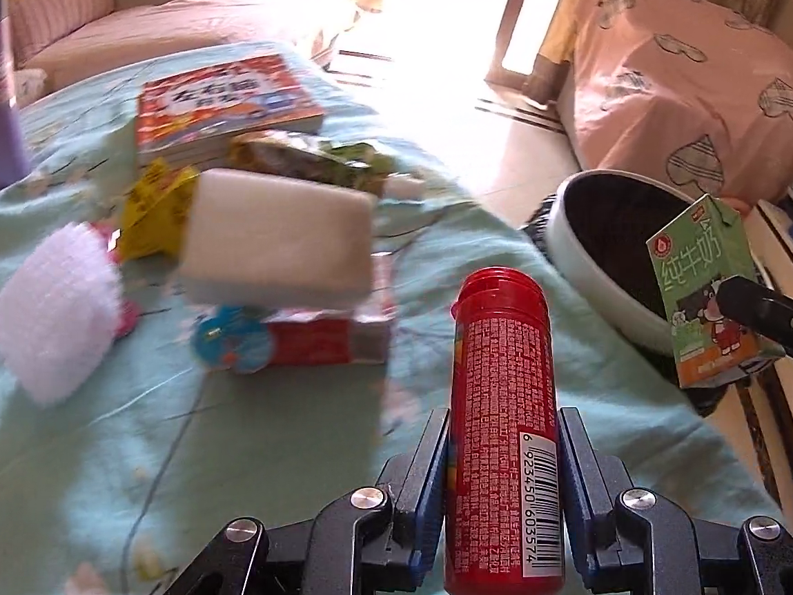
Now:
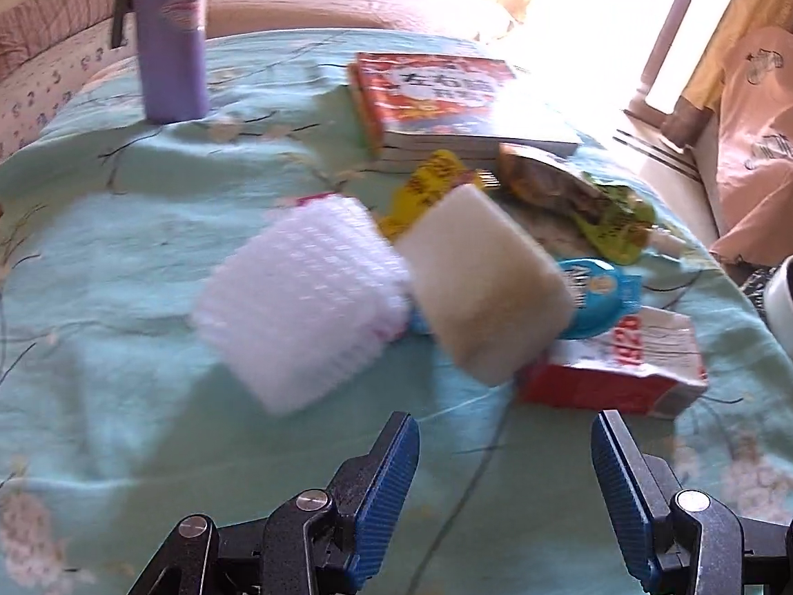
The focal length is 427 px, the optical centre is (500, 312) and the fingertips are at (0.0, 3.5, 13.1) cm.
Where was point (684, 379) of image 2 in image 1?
[363, 318]
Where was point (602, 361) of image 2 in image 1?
[285, 315]
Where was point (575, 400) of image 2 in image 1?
[269, 358]
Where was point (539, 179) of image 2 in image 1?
[267, 159]
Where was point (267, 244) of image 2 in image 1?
[19, 275]
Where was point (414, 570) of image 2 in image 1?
[133, 523]
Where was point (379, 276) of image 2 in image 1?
[91, 282]
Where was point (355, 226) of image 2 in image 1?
[78, 244]
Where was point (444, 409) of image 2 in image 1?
[156, 384]
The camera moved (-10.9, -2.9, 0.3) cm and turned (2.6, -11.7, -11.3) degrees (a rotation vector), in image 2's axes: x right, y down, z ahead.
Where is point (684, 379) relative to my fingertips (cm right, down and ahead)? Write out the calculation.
Same point in image 1: (363, 318)
Lens distortion: too large to triangulate
Depth: about 18.2 cm
Right of the camera: about 8.5 cm
Down from the camera: about 3.1 cm
Offset = (right, down, depth) - fingertips = (8.5, 3.1, 18.2) - (0.0, 3.5, 13.1) = (8.5, -0.4, 5.1) cm
Between the fingers? no
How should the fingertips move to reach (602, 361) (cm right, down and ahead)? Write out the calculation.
Same point in image 1: (285, 315)
Lens distortion: too large to triangulate
Depth: about 18.1 cm
Right of the camera: about 4.5 cm
Down from the camera: about 2.1 cm
Offset = (right, down, depth) - fingertips = (4.5, 2.1, 18.1) - (0.0, 3.5, 13.1) = (4.5, -1.4, 5.0) cm
Between the fingers? no
